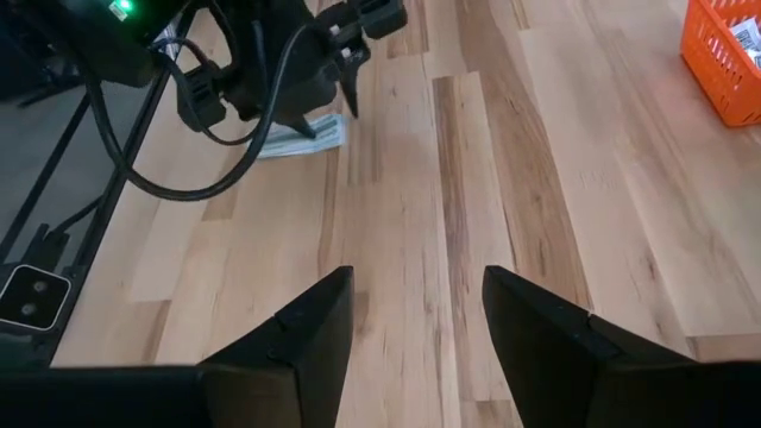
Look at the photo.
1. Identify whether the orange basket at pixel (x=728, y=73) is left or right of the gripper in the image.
right
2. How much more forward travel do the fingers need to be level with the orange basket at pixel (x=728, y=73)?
18.2 cm
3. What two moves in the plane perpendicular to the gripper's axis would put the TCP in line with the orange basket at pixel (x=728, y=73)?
22.1 cm to the right, then 5.4 cm up
